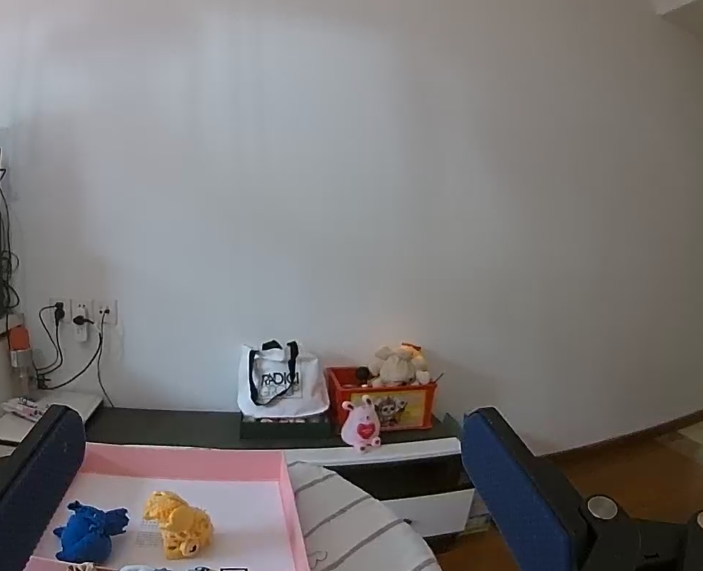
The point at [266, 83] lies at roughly 1450 mm from the camera.
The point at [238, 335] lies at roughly 1540 mm from the camera.
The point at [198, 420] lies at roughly 1476 mm from the camera.
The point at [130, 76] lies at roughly 1337 mm from the camera.
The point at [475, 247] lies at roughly 1701 mm from the camera.
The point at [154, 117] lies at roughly 1378 mm from the camera.
